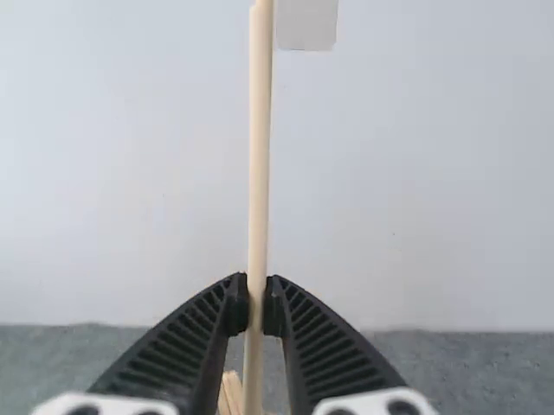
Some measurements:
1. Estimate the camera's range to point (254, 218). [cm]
It's about 13 centimeters away.
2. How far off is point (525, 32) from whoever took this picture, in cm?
Depth: 35 centimeters.
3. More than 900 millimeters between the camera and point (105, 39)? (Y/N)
N.
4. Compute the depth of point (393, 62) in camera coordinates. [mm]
369 millimeters from the camera.
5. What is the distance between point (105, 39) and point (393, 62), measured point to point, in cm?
28 centimeters
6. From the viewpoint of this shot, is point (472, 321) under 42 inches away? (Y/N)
Y.
